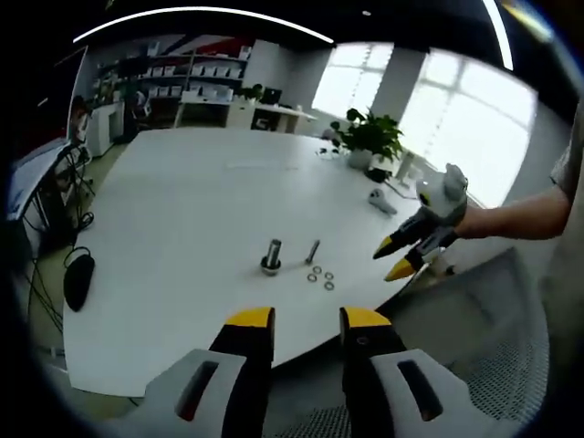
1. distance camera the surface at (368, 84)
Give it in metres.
2.755 metres or so.
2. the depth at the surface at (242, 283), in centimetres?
I'd say 29.5 centimetres.
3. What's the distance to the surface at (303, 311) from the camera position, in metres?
Depth: 0.288 metres.
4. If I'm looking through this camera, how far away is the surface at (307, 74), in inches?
That's 155.1 inches.
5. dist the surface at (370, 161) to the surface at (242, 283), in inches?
Close to 39.6 inches.
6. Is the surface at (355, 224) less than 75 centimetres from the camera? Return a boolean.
True
